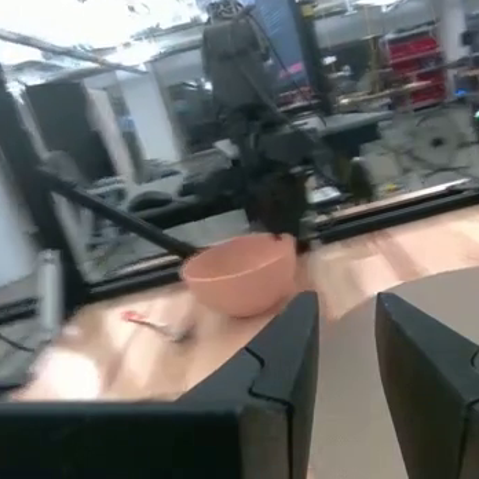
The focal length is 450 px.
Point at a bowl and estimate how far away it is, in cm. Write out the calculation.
Position in the image: (238, 277)
Opposite edges: (190, 290), (294, 264)
Span in pixels = √((294 - 190)² + (290 - 264)²) = 107 px
Physical span ≈ 13.4 cm
Depth = focal length × physical span / span in pixels = 450 × 13.4 / 107 = 56.4 cm
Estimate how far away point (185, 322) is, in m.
0.602
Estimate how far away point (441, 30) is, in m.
4.958
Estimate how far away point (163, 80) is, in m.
4.376
